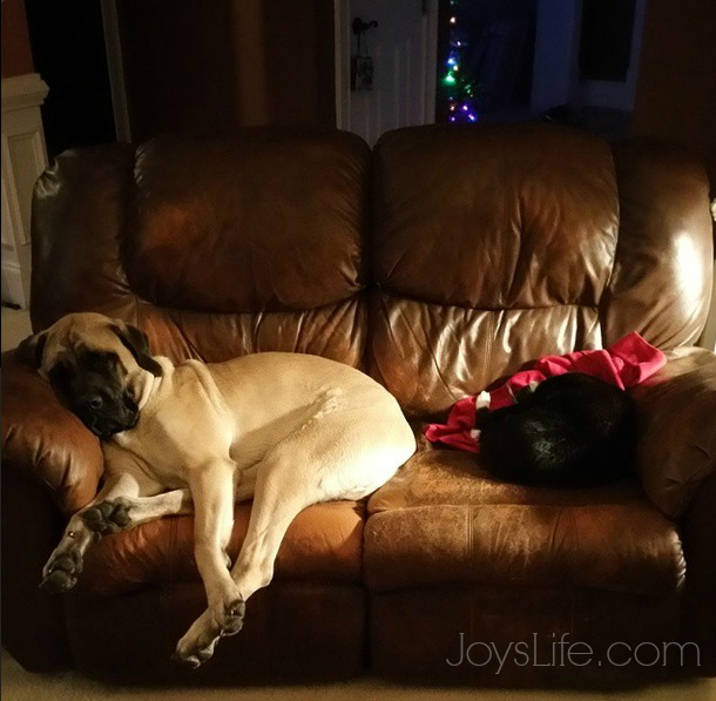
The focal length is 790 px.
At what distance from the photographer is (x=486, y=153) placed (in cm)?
225

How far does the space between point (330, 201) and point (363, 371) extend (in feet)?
1.66

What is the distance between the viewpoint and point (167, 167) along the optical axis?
7.48ft

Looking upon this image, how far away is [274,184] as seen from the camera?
2.24 metres

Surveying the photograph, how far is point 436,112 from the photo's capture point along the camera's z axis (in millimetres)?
5102

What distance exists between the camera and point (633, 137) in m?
2.40

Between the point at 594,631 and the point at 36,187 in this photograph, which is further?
the point at 36,187

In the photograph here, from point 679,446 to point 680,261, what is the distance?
70 centimetres

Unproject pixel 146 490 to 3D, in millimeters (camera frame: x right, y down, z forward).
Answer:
(-519, 342, 1928)

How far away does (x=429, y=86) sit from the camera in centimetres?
500

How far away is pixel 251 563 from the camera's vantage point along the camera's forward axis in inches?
65.8

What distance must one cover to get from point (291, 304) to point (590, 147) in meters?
0.98

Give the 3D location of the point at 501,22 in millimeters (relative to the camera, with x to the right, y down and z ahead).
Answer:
(1210, -2755, 6617)

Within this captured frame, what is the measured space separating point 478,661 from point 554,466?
485mm

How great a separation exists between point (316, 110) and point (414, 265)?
8.07 feet

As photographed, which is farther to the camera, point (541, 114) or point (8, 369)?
point (541, 114)

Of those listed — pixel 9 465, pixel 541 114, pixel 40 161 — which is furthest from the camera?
pixel 541 114

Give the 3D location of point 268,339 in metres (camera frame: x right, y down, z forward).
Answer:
(-0.26, -0.03, 2.28)

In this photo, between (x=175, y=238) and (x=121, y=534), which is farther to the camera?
(x=175, y=238)

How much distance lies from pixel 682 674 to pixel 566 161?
1.37m

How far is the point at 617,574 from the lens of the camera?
5.50 ft

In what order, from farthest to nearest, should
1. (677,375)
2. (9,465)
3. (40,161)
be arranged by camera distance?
(40,161) > (677,375) > (9,465)

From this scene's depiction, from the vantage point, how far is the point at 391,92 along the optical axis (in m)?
4.78
